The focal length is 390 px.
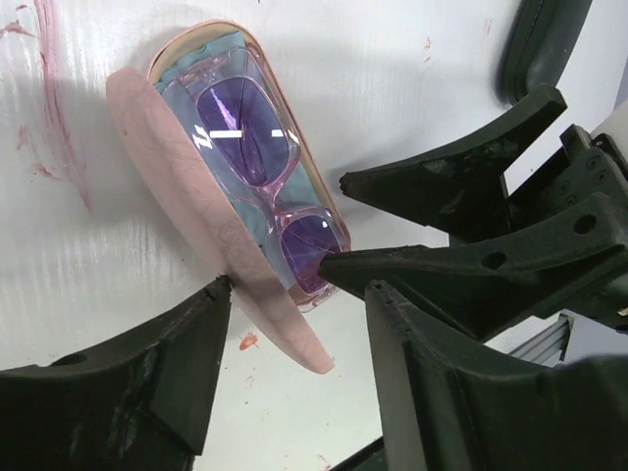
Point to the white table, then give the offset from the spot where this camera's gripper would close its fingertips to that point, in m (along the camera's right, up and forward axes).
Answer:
(49, 129), offset (-0.101, 0.064, 0.004)

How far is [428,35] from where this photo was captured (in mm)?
278

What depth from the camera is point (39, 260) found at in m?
0.162

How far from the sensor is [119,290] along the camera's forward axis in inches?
7.35

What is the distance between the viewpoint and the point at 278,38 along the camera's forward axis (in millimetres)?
205

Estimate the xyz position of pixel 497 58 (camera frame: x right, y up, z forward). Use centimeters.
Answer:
(16.2, 16.3, 34.1)

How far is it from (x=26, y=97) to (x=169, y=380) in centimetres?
13.1

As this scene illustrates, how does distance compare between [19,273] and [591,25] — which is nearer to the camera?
[19,273]

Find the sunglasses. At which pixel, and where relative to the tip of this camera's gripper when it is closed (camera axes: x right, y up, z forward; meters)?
(246,129), offset (-0.026, 0.070, 0.027)

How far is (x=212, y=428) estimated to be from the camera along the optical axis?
24.5cm

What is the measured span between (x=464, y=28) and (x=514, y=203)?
0.581 ft

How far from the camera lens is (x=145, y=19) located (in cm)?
16.4

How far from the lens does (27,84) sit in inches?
5.73

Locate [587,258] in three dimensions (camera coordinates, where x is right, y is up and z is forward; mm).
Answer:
(96, -6, 134)

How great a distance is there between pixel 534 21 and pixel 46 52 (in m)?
0.364

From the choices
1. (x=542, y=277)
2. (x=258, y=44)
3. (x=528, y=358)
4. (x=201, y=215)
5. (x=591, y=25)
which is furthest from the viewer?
(x=528, y=358)

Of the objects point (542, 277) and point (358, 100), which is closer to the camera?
point (542, 277)

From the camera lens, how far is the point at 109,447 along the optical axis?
0.065 m

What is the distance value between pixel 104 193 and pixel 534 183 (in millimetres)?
213
